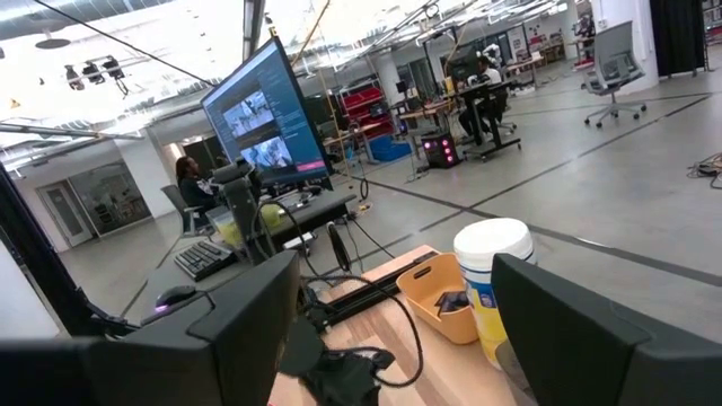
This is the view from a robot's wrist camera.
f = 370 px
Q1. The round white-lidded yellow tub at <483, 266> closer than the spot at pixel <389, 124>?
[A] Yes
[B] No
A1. [A]

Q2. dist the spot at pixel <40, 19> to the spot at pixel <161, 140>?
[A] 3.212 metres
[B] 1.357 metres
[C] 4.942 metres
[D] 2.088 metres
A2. [D]

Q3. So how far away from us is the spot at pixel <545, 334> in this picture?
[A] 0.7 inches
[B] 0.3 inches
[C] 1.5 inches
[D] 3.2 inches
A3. [D]

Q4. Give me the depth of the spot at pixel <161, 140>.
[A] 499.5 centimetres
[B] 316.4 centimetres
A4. [A]

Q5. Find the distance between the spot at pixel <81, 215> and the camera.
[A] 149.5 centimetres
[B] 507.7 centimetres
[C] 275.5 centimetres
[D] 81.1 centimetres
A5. [B]

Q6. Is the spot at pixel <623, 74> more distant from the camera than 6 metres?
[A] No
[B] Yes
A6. [A]

